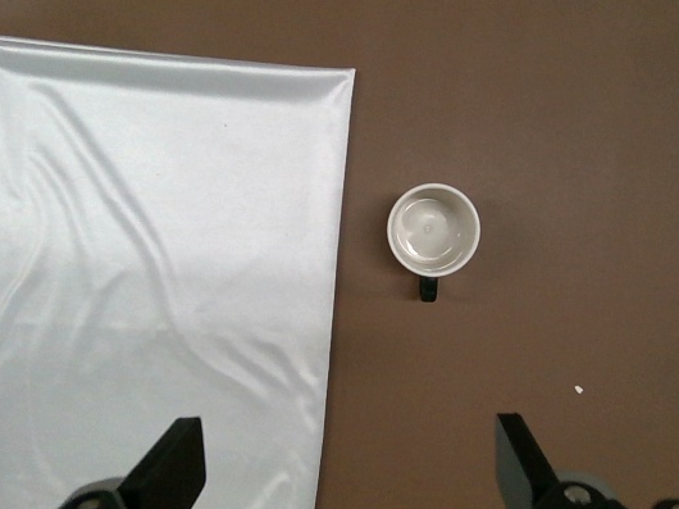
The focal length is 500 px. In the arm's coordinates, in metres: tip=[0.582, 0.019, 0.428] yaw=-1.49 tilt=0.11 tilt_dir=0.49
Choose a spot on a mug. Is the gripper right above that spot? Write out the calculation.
Mug: pixel (433, 227)
Spot straight below the gripper: (386, 285)
Error right in the picture: about 0.057 m
Error up in the picture: about 0.068 m
Picture right, in the arm's axes = (cos(yaw), sin(yaw)) = (cos(-1.49), sin(-1.49)) = (0.081, -0.997)
Picture up, in the arm's axes = (-sin(yaw), cos(yaw)) = (0.997, 0.081)
Move = error right * picture right + error up * picture up = 0.057 * (0.081, -0.997) + 0.068 * (0.997, 0.081) = (0.072, -0.051) m
Target = tip + move = (0.582, 0.019) + (0.072, -0.051) = (0.654, -0.032) m
Length of the move = sqrt(0.072^2 + (-0.051)^2) = 0.088 m
Lined up (within 0.02 m)? 0.088 >= 0.02, so no
